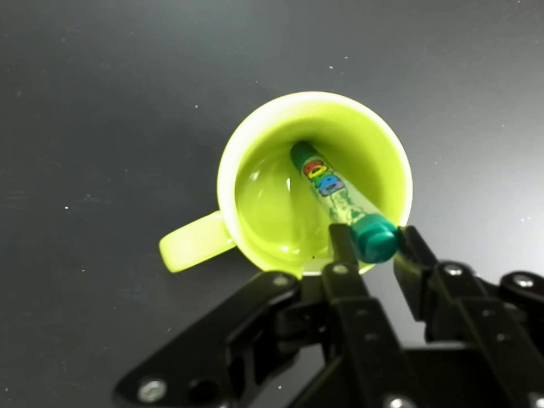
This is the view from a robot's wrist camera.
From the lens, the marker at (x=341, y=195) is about 7.5 in away.
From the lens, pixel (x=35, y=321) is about 10.2 in away.
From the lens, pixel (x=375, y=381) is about 2.9 in away.
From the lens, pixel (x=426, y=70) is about 11.5 in away.
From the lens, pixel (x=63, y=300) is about 10.3 in away.
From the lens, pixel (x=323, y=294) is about 4.7 in away.
